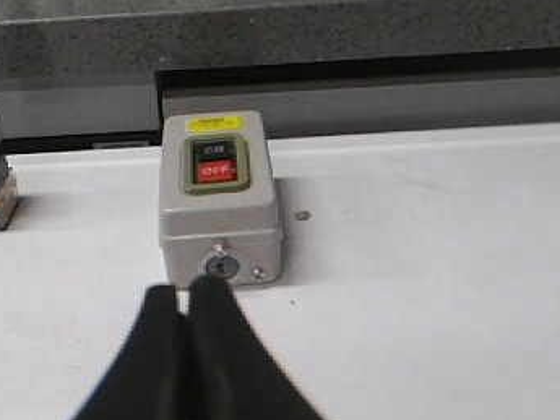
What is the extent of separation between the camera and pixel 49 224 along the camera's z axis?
1.442 ft

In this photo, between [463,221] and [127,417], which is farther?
[463,221]

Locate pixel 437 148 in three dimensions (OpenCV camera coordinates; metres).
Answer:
(0.095, -0.038, 0.494)

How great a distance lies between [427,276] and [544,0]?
0.183 meters

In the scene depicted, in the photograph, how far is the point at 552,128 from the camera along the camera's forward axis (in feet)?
1.671

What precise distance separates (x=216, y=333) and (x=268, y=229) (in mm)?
276

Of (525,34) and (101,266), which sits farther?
(525,34)

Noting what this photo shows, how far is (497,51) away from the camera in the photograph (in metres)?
0.475

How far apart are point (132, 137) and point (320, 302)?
195mm

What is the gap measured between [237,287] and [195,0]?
18.4cm

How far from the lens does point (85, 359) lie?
0.355 m

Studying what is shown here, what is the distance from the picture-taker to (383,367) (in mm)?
346

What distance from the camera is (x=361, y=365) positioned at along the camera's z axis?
1.140 ft

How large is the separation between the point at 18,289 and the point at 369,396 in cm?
18.0

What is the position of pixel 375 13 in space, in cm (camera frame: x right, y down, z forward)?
(5.5, -11.3, 46.0)

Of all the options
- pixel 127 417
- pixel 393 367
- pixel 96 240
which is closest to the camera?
pixel 127 417

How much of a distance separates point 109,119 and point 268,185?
0.166 m

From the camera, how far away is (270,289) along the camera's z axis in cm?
38.8

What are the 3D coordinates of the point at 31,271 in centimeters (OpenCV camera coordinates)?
(-12.8, 3.2, 40.6)

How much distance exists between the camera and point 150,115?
50.1cm

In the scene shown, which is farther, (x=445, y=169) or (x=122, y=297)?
(x=445, y=169)

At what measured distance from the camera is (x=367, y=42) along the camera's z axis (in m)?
0.469

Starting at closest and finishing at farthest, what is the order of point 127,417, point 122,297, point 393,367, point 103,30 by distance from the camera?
point 127,417 → point 393,367 → point 122,297 → point 103,30
